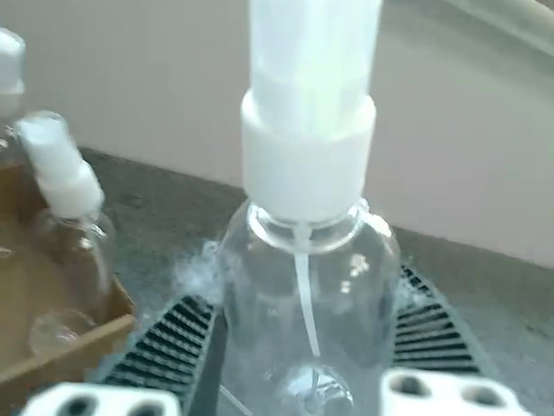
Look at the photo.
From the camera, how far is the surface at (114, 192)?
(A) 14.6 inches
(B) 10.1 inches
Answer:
A
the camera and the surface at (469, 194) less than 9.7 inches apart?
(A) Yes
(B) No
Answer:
B
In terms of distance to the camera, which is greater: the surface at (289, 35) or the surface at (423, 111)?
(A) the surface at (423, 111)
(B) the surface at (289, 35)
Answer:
A
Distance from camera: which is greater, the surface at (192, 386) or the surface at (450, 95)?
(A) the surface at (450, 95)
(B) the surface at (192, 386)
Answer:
A
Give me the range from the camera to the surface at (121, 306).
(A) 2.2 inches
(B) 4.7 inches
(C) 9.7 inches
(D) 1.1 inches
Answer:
C
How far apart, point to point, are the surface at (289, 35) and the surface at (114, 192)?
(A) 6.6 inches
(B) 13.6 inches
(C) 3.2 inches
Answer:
B
